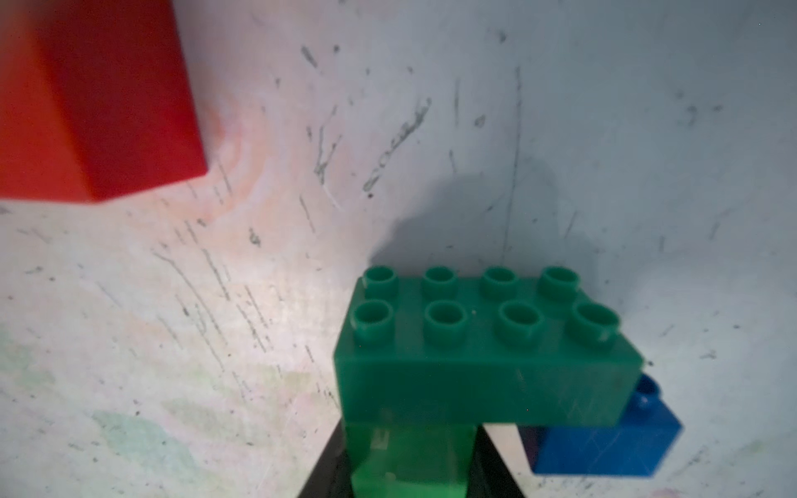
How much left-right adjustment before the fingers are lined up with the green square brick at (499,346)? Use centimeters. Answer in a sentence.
The lateral shift required before the jaws line up with the green square brick at (499,346) is 2.1 cm to the right.

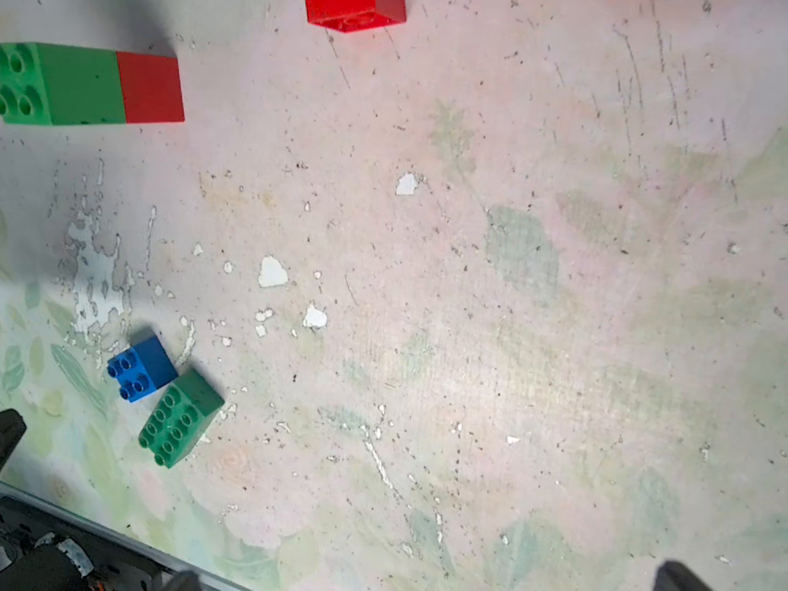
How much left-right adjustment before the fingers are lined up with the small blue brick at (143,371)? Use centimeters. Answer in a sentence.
The lateral shift required before the jaws line up with the small blue brick at (143,371) is 18.5 cm to the left.

